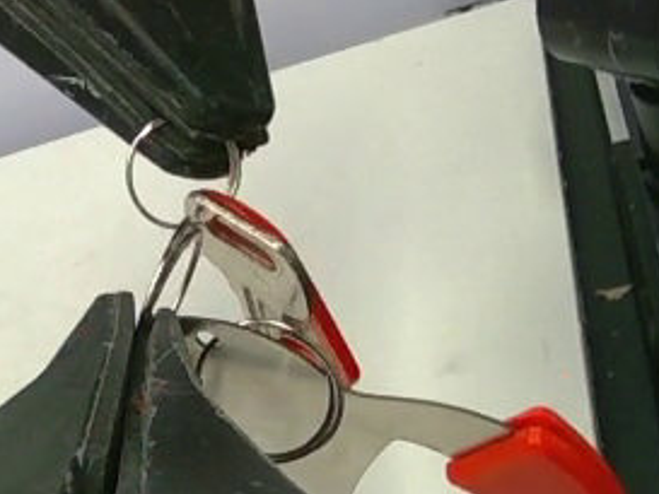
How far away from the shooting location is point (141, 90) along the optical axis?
0.139 meters

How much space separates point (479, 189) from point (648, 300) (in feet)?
0.420

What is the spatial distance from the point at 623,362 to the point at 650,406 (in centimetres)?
2.6

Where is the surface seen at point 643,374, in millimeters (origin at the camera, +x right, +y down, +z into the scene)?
(129, 53, 428)

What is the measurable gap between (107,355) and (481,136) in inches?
19.57

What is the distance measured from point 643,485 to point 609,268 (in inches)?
4.78

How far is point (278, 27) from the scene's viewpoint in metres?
0.795

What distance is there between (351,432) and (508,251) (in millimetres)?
366

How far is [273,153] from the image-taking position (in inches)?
26.14

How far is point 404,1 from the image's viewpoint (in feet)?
2.533

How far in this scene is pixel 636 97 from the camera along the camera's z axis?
0.457 m

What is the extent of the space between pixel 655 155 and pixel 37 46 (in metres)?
0.383

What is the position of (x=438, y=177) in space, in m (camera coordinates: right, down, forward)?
(0.062, -0.042, 0.576)

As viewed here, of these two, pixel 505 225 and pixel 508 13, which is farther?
pixel 508 13

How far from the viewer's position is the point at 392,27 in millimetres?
786

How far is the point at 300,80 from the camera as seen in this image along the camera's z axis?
0.728m

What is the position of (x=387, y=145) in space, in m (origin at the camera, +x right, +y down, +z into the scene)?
(0.035, -0.065, 0.619)

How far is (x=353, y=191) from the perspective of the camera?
596mm

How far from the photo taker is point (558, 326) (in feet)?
1.512
